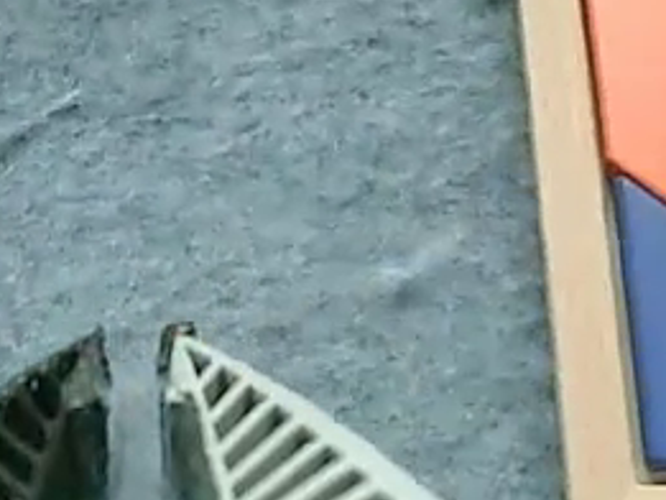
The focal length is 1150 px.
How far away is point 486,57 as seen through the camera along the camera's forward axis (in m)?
0.220

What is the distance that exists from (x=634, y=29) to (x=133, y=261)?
3.84 inches

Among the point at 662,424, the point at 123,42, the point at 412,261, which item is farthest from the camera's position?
the point at 123,42

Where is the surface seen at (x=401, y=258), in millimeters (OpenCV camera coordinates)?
(12, 2, 208)

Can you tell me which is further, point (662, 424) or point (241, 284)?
point (241, 284)

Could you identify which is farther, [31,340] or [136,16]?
[136,16]

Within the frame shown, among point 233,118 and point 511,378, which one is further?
point 233,118

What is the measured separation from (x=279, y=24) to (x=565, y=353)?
8.6 centimetres

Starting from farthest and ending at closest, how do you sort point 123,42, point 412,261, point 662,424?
point 123,42
point 412,261
point 662,424

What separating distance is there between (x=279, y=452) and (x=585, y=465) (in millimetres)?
89

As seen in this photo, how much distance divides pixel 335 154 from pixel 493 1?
0.140 ft

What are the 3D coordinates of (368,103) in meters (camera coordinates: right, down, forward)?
(0.007, -0.028, 0.220)

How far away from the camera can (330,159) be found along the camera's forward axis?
217mm

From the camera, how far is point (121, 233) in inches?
8.52

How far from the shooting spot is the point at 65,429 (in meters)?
0.114

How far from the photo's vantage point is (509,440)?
0.640 feet

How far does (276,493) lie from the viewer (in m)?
0.102

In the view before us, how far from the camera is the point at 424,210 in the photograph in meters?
0.211

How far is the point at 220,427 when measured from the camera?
0.364ft

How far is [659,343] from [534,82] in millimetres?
49

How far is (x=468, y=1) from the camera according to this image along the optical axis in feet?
0.737

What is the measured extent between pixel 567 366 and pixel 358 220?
0.045 m

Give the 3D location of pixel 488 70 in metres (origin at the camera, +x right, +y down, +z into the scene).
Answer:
(0.029, -0.033, 0.219)
